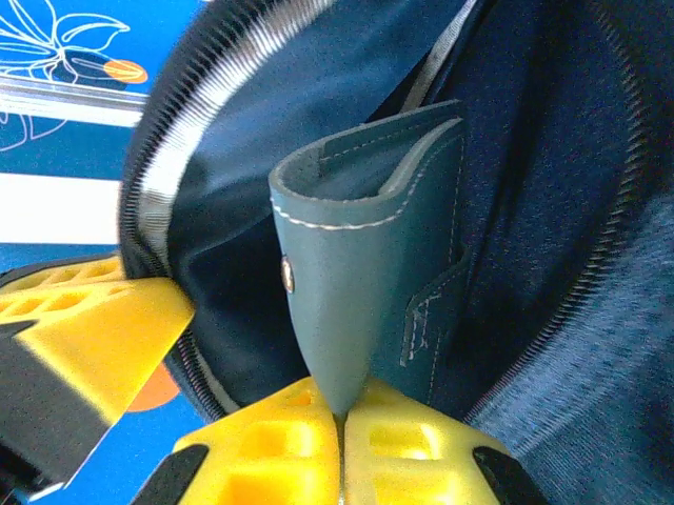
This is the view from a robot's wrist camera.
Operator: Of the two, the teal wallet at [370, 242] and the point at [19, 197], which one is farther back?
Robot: point at [19, 197]
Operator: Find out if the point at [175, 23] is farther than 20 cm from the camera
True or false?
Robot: true
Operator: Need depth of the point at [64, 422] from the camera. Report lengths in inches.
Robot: 4.5
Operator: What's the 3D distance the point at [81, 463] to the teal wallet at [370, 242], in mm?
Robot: 120
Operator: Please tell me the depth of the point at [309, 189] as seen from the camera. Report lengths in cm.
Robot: 7.8
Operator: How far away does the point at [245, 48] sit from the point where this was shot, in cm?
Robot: 8.8
